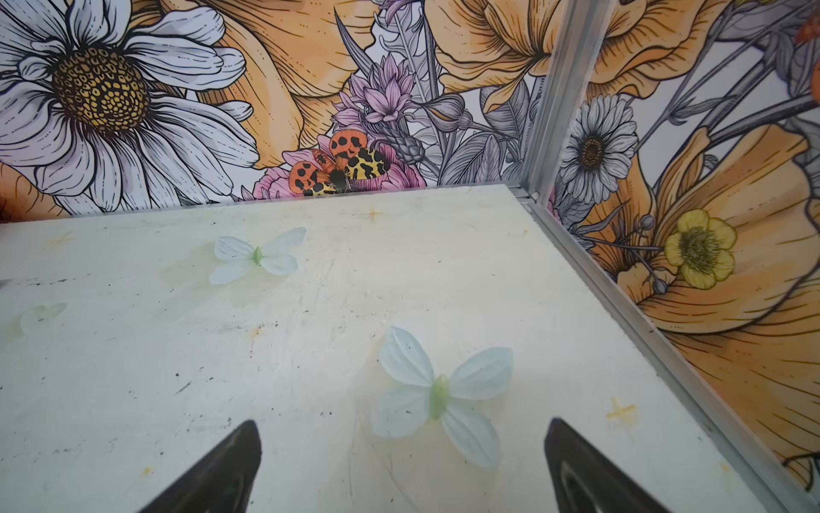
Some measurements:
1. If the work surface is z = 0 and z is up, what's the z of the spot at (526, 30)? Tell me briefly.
Relative to the work surface, the height of the spot at (526, 30) is 6.6 in.
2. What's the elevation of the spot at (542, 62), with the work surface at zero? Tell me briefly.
The spot at (542, 62) is 5.4 in above the work surface.
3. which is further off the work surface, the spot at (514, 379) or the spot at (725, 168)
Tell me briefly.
The one that's higher is the spot at (725, 168).
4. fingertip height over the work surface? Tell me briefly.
To bring its tips level with the work surface, the hand must descend 3.9 in.
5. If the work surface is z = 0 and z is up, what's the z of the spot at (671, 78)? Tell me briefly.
Relative to the work surface, the height of the spot at (671, 78) is 5.6 in.
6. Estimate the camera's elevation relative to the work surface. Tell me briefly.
The camera is 7.9 in above the work surface.
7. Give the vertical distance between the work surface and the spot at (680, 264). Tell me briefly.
Relative to the work surface, the height of the spot at (680, 264) is 0.7 in.
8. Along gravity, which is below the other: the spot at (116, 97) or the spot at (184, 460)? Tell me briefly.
Of the spot at (116, 97) and the spot at (184, 460), the spot at (184, 460) is lower.
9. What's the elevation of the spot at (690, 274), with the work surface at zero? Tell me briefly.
Relative to the work surface, the height of the spot at (690, 274) is 0.7 in.
